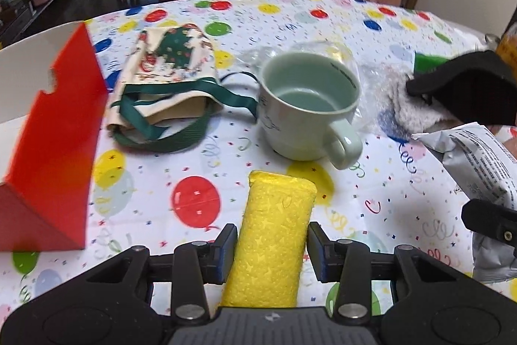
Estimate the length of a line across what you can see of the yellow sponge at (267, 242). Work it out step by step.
True size: about 3.3 cm
Opposite edges: (238, 237), (303, 249)
Apparent size = sqrt((303 - 238)^2 + (249 - 237)^2) = 66 px
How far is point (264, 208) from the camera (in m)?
0.141
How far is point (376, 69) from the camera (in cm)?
36.3
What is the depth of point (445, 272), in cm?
7.0
